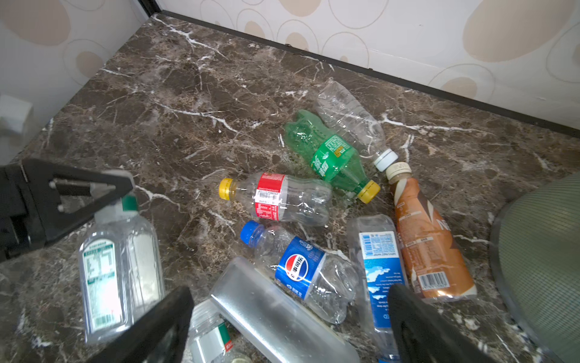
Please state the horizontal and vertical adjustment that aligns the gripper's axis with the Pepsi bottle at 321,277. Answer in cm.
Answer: It's 3.7 centimetres right and 10.4 centimetres down.
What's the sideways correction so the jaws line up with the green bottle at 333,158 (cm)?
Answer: Looks like 6.2 centimetres right.
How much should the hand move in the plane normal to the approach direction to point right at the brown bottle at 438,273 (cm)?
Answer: Shift 16.0 centimetres right and 9.2 centimetres down.
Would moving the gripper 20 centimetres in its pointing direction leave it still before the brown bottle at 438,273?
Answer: No
